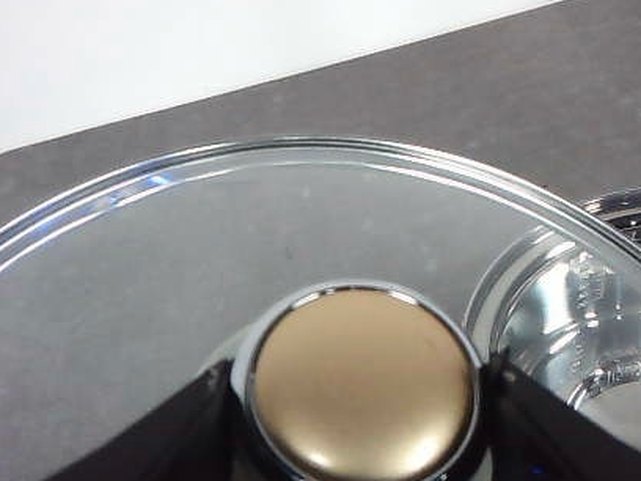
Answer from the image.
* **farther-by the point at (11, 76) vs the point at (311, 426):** 68.4 centimetres
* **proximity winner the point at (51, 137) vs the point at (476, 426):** The point at (476, 426)
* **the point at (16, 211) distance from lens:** 78.1 centimetres
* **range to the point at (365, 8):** 81.3 centimetres
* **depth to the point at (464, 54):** 81.6 centimetres
